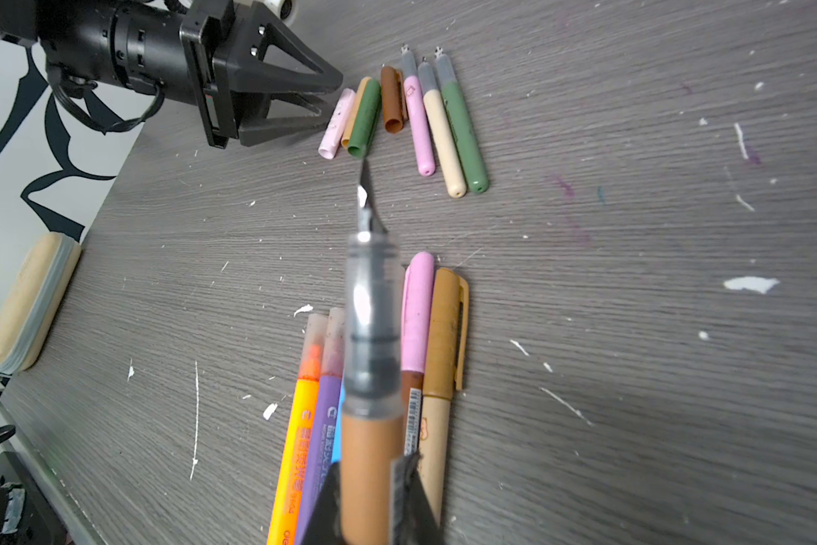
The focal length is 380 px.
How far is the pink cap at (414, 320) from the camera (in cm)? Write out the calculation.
Real size ≈ 5.7 cm
Edges: (410, 370), (421, 252)
Size in the image = √((421 - 410)² + (370 - 252)²) = 119 px
Depth = focal length · real size / size in the image = 380 · 5.7 / 119 = 18.2 cm
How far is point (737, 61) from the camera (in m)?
0.161
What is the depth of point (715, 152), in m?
0.152
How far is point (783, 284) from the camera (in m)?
0.125
